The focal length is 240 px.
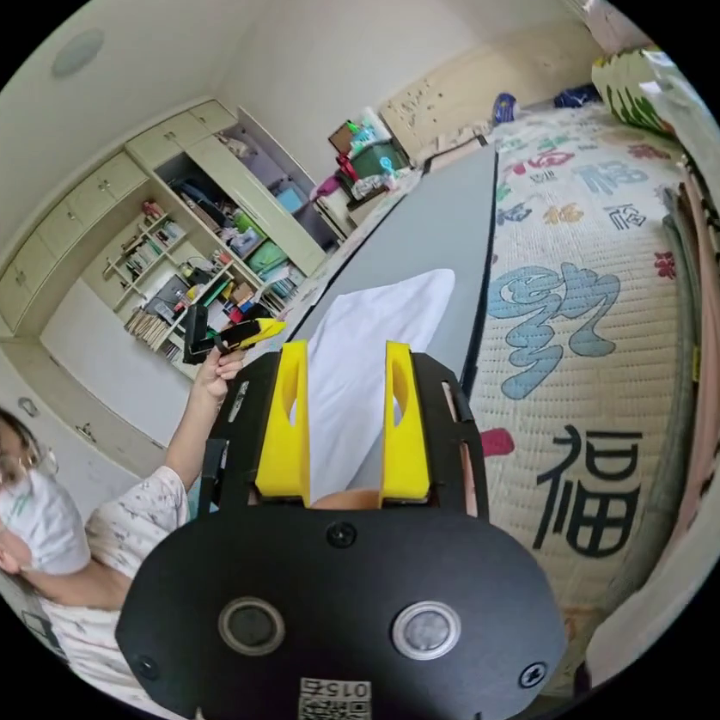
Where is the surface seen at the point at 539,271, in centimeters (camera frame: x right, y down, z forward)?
(25.2, -12.0, 27.3)

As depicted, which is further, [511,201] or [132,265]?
[132,265]

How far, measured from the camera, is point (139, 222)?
76.64 inches

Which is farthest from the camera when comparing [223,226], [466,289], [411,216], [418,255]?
[223,226]

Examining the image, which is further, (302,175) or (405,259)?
(302,175)

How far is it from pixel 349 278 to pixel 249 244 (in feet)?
8.057

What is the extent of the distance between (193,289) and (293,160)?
6.686ft

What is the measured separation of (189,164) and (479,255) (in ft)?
11.620

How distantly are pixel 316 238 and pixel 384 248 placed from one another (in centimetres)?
298.8

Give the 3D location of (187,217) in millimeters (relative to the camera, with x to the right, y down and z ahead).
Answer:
(-1932, -1612, 2018)

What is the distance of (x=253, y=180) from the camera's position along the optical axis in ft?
7.682

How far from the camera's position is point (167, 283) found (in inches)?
87.06

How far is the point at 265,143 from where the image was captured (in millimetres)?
2264

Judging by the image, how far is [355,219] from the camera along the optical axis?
2100 millimetres

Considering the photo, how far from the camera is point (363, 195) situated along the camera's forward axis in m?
1.944

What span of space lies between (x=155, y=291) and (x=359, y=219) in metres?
2.540

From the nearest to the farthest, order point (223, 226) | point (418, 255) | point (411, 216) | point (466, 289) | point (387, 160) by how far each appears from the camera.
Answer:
point (466, 289) → point (418, 255) → point (411, 216) → point (387, 160) → point (223, 226)

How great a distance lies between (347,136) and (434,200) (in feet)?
7.350

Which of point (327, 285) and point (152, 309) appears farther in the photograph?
point (152, 309)

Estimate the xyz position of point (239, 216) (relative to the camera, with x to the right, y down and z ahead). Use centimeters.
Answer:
(-144.2, -173.5, 239.4)

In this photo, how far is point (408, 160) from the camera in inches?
75.37

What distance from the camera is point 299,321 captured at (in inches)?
29.06

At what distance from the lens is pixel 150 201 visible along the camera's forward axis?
1914mm
